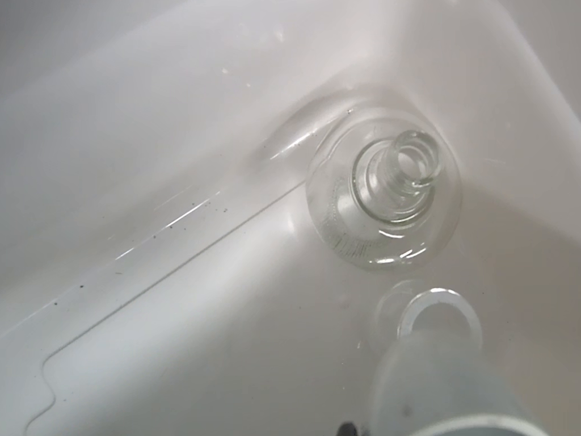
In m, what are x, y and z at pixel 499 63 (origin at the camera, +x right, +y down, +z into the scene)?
(0.078, -0.054, 0.131)

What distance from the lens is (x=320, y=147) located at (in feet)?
0.756

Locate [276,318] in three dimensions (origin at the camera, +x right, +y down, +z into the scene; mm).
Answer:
(-6, 54, 222)

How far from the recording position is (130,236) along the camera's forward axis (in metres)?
0.222

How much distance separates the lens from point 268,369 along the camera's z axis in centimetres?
21.9

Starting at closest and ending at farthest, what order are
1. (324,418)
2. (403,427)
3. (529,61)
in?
(403,427) → (529,61) → (324,418)

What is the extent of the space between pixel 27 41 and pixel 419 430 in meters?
0.114

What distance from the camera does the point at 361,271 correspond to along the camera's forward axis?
0.734 feet

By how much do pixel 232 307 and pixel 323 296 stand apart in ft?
0.167

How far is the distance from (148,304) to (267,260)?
6.5 cm

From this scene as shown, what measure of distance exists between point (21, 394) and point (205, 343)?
8.8 centimetres

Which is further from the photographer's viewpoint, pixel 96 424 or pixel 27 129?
pixel 96 424

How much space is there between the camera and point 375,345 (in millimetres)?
219

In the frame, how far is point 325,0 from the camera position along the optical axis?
137 mm

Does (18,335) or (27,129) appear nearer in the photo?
(27,129)

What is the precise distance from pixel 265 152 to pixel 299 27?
9.5 centimetres

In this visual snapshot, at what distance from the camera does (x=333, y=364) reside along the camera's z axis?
0.219 metres

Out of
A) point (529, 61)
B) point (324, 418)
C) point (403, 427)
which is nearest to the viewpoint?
point (403, 427)

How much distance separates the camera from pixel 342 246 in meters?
0.224

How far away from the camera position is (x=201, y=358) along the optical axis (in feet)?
0.725

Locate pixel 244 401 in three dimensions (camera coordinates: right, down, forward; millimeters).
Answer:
(-23, 94, 218)

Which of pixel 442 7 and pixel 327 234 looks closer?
pixel 442 7

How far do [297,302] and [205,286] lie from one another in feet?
0.167
